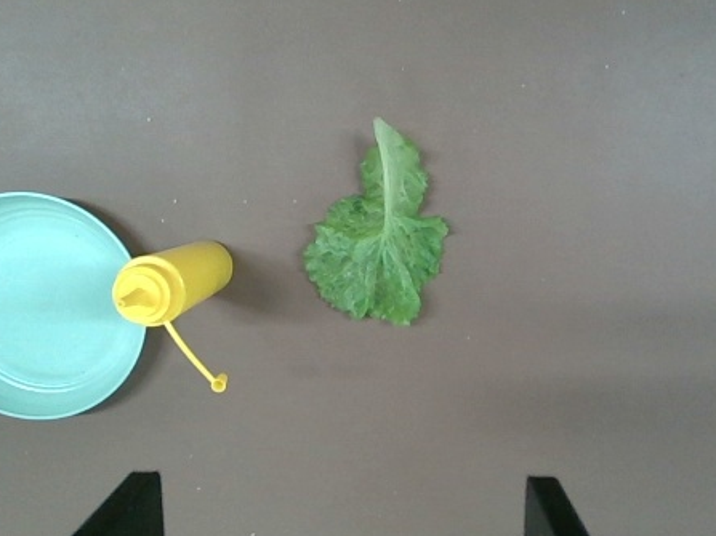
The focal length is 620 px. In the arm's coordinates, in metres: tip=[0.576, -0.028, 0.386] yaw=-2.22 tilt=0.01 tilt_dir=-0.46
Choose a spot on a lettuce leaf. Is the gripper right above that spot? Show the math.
Lettuce leaf: pixel (374, 255)
Where the gripper would land: (374, 286)
Gap right in the image ≈ 0.000 m
Gap up in the image ≈ 0.028 m
Image right, in the arm's axes = (cos(yaw), sin(yaw)) = (cos(-2.22), sin(-2.22)) = (-0.605, -0.797)
Image up, in the arm's axes = (-sin(yaw), cos(yaw)) = (0.797, -0.605)
Move = gap right × image right + gap up × image up = 0.000 × (-0.605, -0.797) + 0.028 × (0.797, -0.605) = (0.022, -0.017) m
Goal = tip + move = (0.576, -0.028) + (0.022, -0.017) = (0.598, -0.045) m
Distance to move = √(0.022² + (-0.017)²) = 0.028 m
Lined up (within 0.02 m)? 0.028 ≥ 0.02, so no
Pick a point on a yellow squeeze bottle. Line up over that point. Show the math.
Yellow squeeze bottle: pixel (159, 285)
Where the gripper would land: (374, 286)
Gap right in the image ≈ -0.134 m
Gap up in the image ≈ 0.023 m
Image right, in the arm's axes = (cos(yaw), sin(yaw)) = (cos(-2.22), sin(-2.22)) = (-0.605, -0.797)
Image up, in the arm's axes = (-sin(yaw), cos(yaw)) = (0.797, -0.605)
Move = gap right × image right + gap up × image up = -0.134 × (-0.605, -0.797) + 0.023 × (0.797, -0.605) = (0.099, 0.093) m
Goal = tip + move = (0.576, -0.028) + (0.099, 0.093) = (0.675, 0.065) m
Distance to move = √(0.099² + 0.093²) = 0.136 m
Lined up already (within 0.02 m)? 0.136 ≥ 0.02, so no
